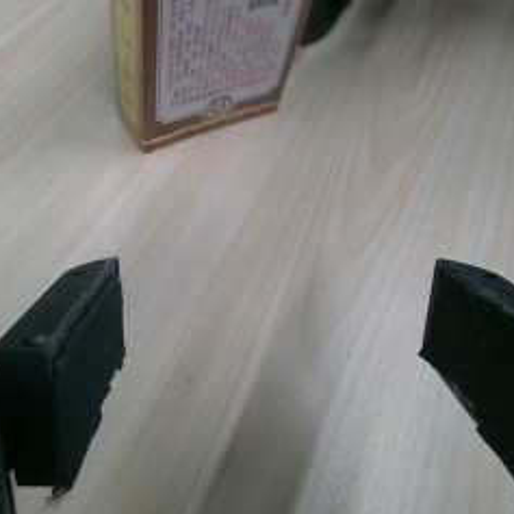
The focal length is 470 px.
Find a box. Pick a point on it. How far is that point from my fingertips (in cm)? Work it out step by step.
Where the fingertips would meet: pixel (276, 287), depth ≈ 11.2 cm
Box: pixel (204, 48), depth ≈ 14.9 cm
Forward = object depth − fingertip depth = 14.9 − 11.2 = 3.7 cm
Right of the fingertips ≈ -1.9 cm
Down from the fingertips ≈ -7.4 cm
Total distance = √(forward² + right² + down²) = √(3.7² + (-1.9)² + (-7.4)²) = 8.5 cm
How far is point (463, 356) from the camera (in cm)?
8.3
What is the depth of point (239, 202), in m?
0.166
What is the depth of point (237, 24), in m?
0.147
